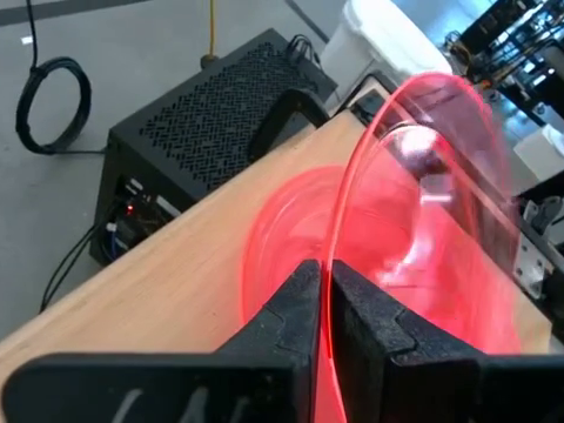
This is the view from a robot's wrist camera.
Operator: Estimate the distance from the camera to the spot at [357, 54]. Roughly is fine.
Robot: ~1265 millimetres
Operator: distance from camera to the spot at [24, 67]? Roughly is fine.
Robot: ~1279 millimetres
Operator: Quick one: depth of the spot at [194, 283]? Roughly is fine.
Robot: ~137 millimetres
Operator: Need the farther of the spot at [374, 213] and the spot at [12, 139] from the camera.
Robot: the spot at [12, 139]
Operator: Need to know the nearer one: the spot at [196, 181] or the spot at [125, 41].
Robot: the spot at [196, 181]
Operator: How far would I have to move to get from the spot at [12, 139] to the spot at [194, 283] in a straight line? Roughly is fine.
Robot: ~1299 millimetres
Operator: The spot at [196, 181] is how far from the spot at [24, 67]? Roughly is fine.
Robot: ~1016 millimetres
